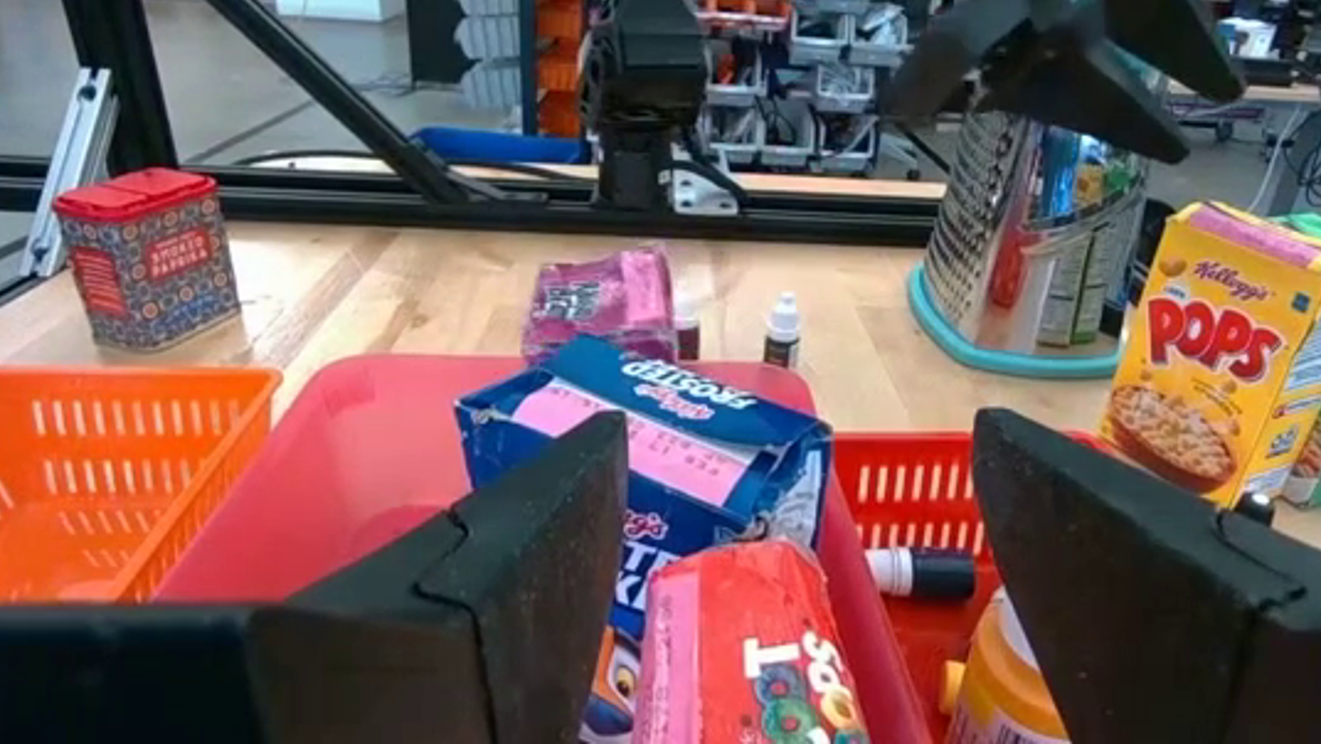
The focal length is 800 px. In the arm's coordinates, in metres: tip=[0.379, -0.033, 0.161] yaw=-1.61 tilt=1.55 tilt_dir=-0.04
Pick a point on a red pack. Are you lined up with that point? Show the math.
Red pack: at (747, 681)
Going straight down, the gripper lands at: (780, 618)
Error right in the picture ≈ -0.005 m
Error up in the picture ≈ -0.010 m
Picture right, in the arm's axes = (cos(yaw), sin(yaw)) = (cos(-1.61), sin(-1.61)) = (-0.039, -0.999)
Picture up, in the arm's axes = (-sin(yaw), cos(yaw)) = (0.999, -0.039)
Move = error right × picture right + error up × picture up = -0.005 × (-0.039, -0.999) + (-0.010) × (0.999, -0.039) = (-0.010, 0.005) m
Target = tip + move = (0.379, -0.033) + (-0.010, 0.005) = (0.369, -0.028) m
Distance to move = √((-0.010)² + 0.005²) = 0.011 m
Lined up (within 0.02 m)? 0.011 < 0.02, so yes
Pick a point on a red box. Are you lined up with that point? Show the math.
Red box: at (139, 222)
Going straight down, the gripper lands at: (780, 618)
Error right in the picture ≈ -0.305 m
Error up in the picture ≈ 0.291 m
Picture right, in the arm's axes = (cos(yaw), sin(yaw)) = (cos(-1.61), sin(-1.61)) = (-0.039, -0.999)
Picture up, in the arm's axes = (-sin(yaw), cos(yaw)) = (0.999, -0.039)
Move = error right × picture right + error up × picture up = -0.305 × (-0.039, -0.999) + 0.291 × (0.999, -0.039) = (0.303, 0.293) m
Target = tip + move = (0.379, -0.033) + (0.303, 0.293) = (0.682, 0.260) m
Distance to move = √(0.303² + 0.293²) = 0.421 m
Lined up (within 0.02 m)? 0.421 ≥ 0.02, so no
